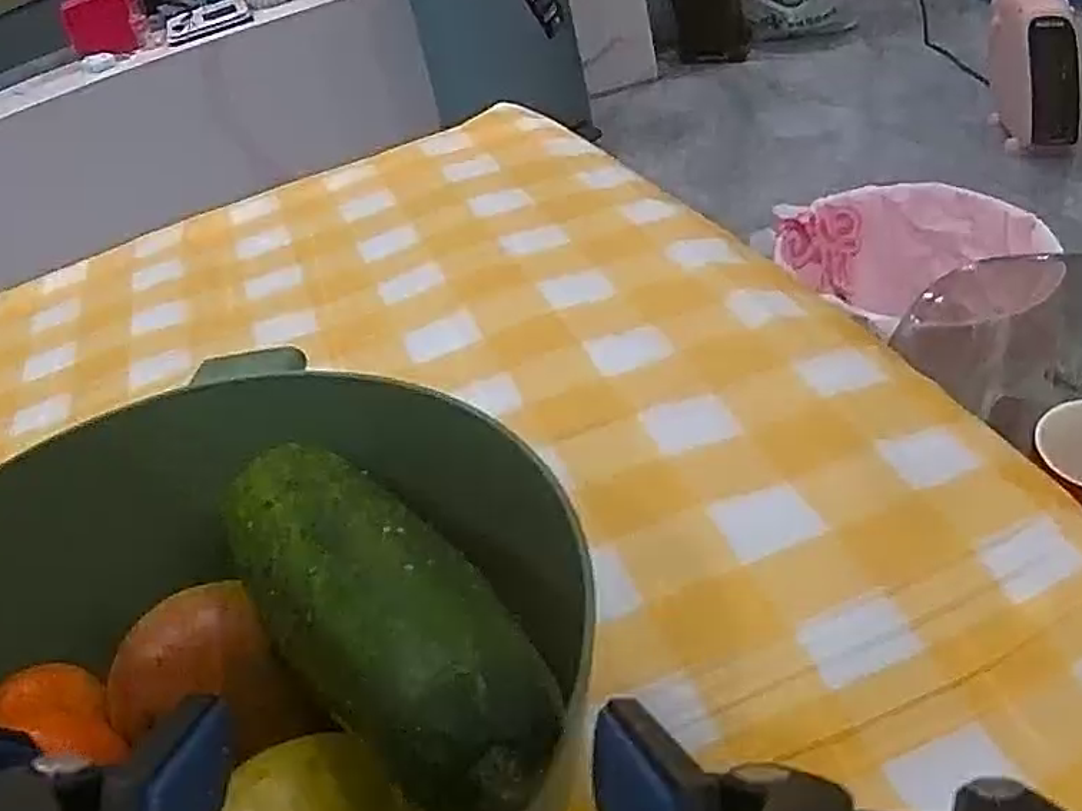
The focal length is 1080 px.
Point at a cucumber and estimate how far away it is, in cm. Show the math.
Pixel: (369, 602)
Opposite edges: (317, 695), (469, 562)
Span in pixels = √((469 − 317)² + (695 − 562)²) = 202 px
Real span ≈ 3.5 cm
Depth = focal length × real span / span in pixels = 1080 × 3.5 / 202 = 18.7 cm
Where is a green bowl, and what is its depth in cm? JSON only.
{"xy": [83, 531], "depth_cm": 30.1}
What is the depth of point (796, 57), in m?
1.877
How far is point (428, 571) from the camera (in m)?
0.184
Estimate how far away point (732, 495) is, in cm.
33.1
